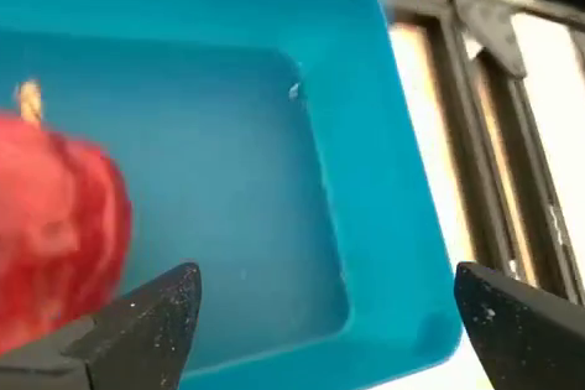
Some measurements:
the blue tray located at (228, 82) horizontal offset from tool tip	5.0cm to the left
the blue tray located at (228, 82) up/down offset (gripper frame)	4.3cm up
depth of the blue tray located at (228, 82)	22.5cm
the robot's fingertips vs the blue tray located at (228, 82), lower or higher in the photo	lower
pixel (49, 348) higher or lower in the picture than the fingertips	lower
